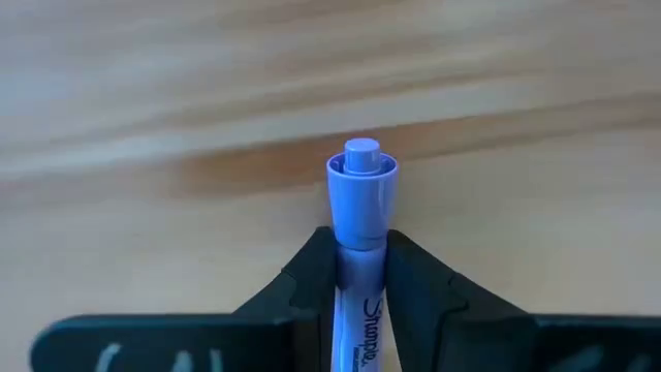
Prompt: Tell me the distance from the camera to the purple marker at (362, 196).
Response: 7.8 centimetres.

Prompt: I'm trying to figure out how much farther back the surface at (73, 104) is than the surface at (295, 295). Any idea?
Response: 2.8 centimetres.

Prompt: The surface at (295, 295) to the purple marker at (362, 196), how far?
Response: 2.7 centimetres.

Prompt: Would you say the surface at (572, 238) is behind the surface at (219, 322), depth-wise, from the camera's view? (Y/N)
Response: Y.

Prompt: Find the depth of the surface at (350, 115).
Response: 9.1 centimetres.

Prompt: From where this photo was taken, how far away is the surface at (216, 120)?
Response: 9.3 centimetres.

Prompt: Give me the range from the camera to the surface at (85, 59).
Response: 8.6 centimetres.

